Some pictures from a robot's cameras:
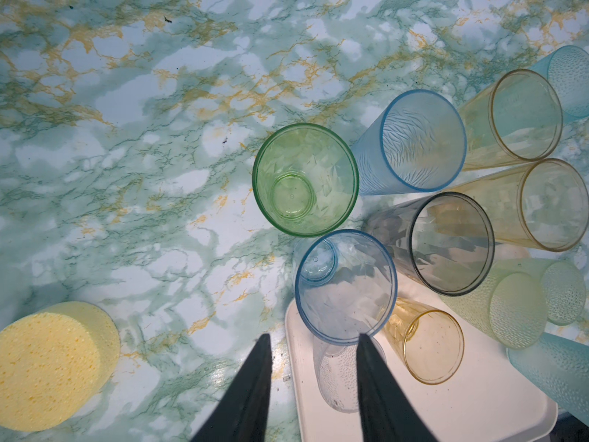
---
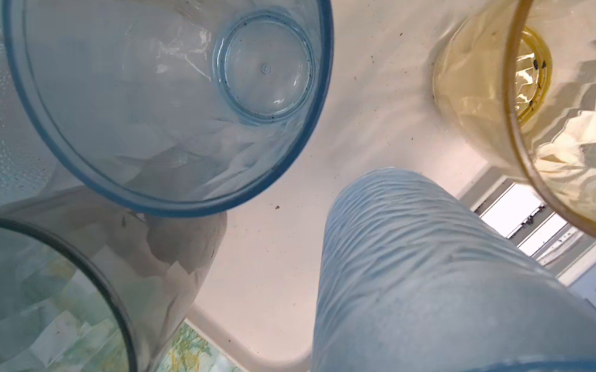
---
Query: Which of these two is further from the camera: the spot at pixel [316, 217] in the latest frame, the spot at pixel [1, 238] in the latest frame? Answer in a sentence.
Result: I think the spot at pixel [316, 217] in the latest frame.
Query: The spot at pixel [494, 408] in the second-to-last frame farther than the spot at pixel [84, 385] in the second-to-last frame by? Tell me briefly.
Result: 9 cm, approximately.
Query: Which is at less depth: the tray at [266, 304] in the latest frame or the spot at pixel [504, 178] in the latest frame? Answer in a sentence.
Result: It looks like the spot at pixel [504, 178] in the latest frame is nearer.
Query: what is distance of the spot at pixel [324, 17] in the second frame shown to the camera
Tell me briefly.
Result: Depth: 9 cm.
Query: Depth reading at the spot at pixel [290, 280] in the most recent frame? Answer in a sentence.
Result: The camera is 26 cm from the spot at pixel [290, 280] in the most recent frame.
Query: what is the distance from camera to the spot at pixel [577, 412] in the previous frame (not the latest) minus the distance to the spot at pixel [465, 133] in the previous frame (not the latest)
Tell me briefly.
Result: by 5 cm
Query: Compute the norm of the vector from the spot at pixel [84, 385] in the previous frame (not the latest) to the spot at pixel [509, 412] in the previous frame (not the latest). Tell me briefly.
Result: Looks like 54 cm.
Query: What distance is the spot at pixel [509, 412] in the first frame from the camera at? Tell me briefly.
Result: Looks like 36 cm.
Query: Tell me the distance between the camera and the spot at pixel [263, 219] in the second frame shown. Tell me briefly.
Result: I'd say 25 cm.
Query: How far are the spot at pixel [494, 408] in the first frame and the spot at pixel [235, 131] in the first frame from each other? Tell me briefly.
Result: About 52 cm.
